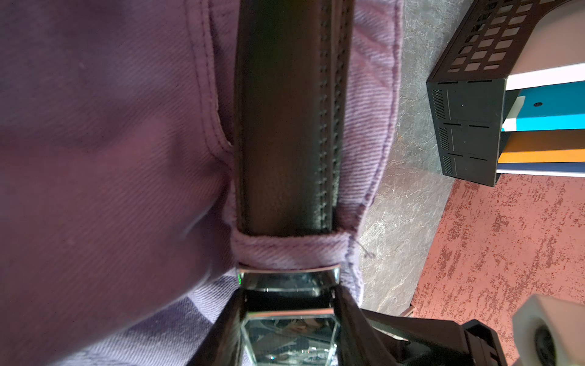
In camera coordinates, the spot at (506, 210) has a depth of 49.7 cm.
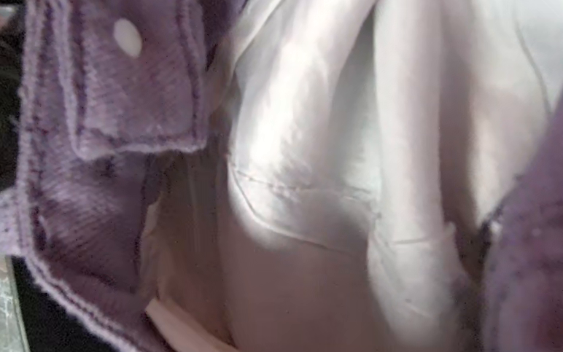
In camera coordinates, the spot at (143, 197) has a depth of 11.5 cm.
